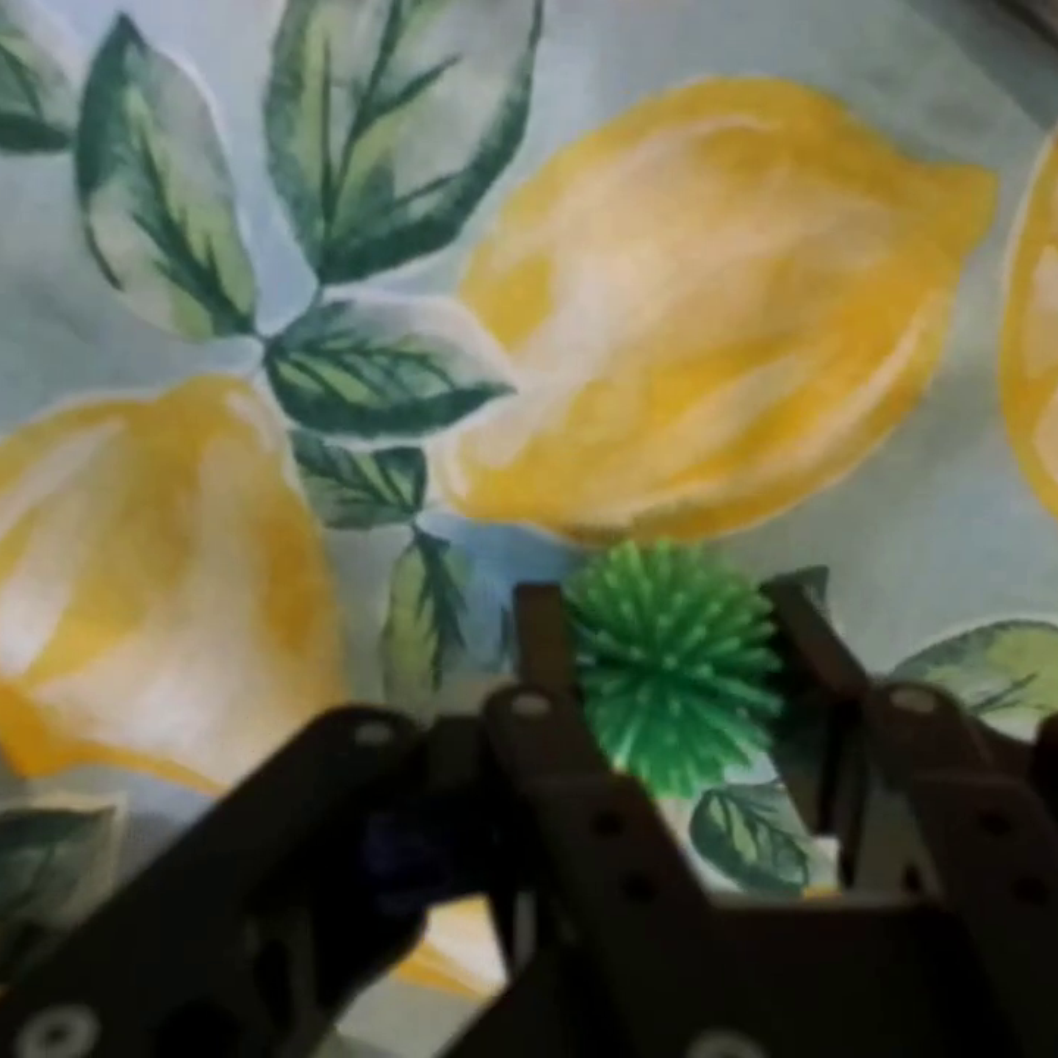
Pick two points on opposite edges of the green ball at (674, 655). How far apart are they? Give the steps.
Actual size ≈ 3.8 cm
Edges: (653, 543), (702, 796)
Size in the image = √((702 − 653)² + (796 − 543)²) = 258 px
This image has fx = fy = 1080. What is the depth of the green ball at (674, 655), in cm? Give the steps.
Distance = focal length × actual size ÷ size in the image = 1080 × 3.8 ÷ 258 = 15.9 cm
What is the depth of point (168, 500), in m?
0.159
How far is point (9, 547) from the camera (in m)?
0.151
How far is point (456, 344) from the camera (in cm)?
16.2
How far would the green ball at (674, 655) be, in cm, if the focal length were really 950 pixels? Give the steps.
Distance = focal length × actual size ÷ size in the image = 950 × 3.8 ÷ 258 = 14.0 cm
